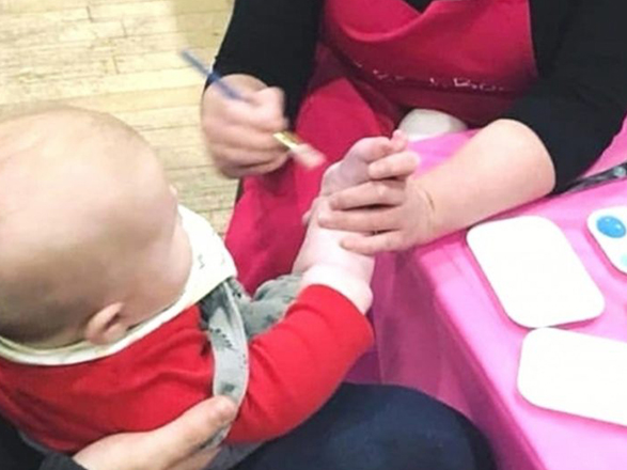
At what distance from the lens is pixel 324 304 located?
0.97 m

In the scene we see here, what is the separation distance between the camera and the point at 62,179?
84 cm

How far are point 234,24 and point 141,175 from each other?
411mm

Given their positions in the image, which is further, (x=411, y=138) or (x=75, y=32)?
(x=75, y=32)

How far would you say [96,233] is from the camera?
850mm

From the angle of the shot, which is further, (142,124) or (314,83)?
(142,124)

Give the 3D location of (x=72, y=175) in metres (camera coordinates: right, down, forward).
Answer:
(-0.15, -0.04, 0.85)

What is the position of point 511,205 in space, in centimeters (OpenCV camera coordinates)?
(15, -2, 104)

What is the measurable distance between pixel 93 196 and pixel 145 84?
1317 mm

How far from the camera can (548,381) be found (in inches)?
35.7

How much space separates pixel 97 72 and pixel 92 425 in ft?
4.31

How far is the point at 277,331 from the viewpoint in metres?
0.96

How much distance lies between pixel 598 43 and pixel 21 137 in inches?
19.2

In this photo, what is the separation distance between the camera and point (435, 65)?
1.19 metres

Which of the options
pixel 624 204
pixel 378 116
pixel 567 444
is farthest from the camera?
pixel 378 116

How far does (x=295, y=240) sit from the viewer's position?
120 cm

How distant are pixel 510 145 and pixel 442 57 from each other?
15 centimetres

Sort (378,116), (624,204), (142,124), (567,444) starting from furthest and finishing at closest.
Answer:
1. (142,124)
2. (378,116)
3. (624,204)
4. (567,444)

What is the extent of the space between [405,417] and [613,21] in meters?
0.36

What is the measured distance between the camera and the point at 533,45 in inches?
44.8

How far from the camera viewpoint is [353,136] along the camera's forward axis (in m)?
1.23

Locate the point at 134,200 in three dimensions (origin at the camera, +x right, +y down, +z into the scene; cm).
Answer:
(-12, -2, 87)
